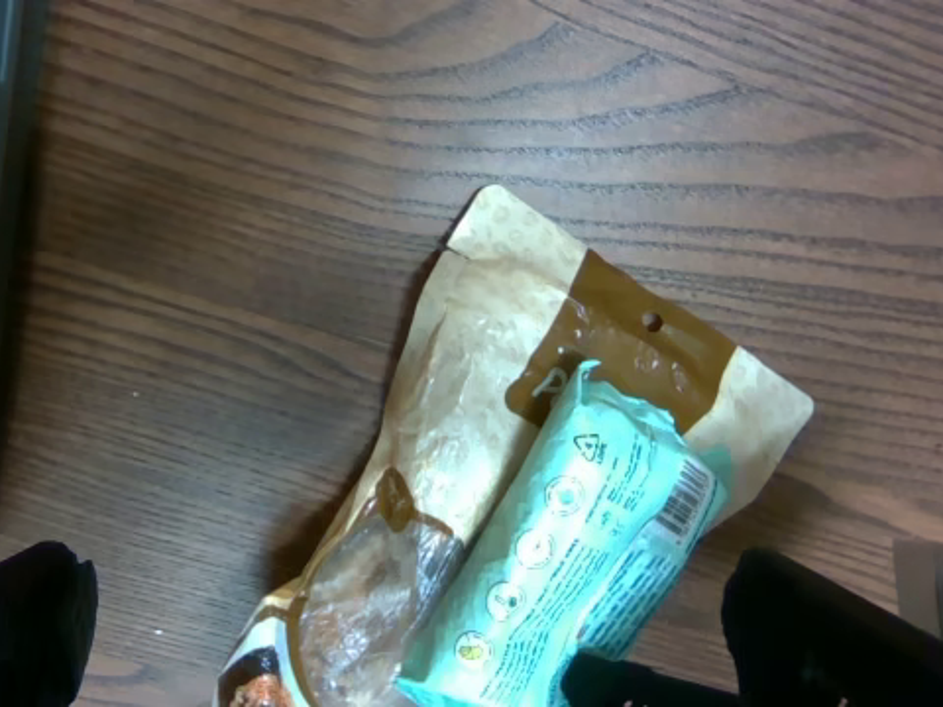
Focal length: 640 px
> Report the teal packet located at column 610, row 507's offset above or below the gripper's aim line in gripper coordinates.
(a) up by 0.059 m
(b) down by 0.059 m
(b) down by 0.059 m
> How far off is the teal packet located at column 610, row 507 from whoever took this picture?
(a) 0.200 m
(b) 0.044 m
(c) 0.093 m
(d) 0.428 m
(a) 0.200 m
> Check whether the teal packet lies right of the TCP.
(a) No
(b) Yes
(b) Yes
